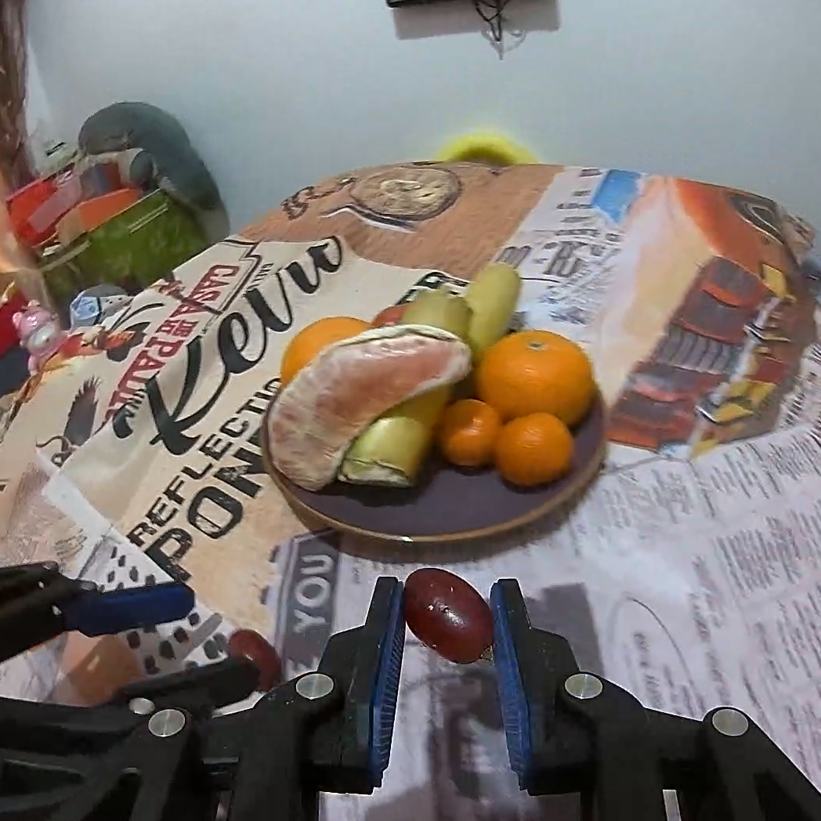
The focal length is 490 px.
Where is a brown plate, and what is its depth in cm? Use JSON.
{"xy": [453, 504], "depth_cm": 23.2}
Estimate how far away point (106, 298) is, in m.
0.600
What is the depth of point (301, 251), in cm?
44.1
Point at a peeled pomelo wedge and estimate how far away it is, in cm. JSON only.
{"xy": [384, 367], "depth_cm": 21.0}
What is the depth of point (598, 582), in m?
0.204
